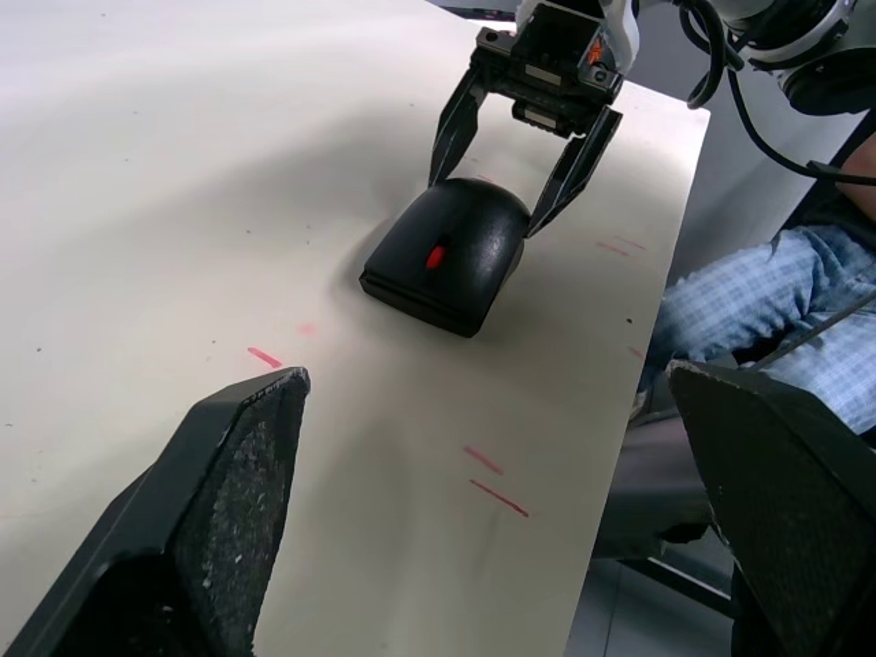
The estimated width of the mouse at column 445, row 259 is 6 cm.
The estimated depth of the mouse at column 445, row 259 from the camera is 24 cm.
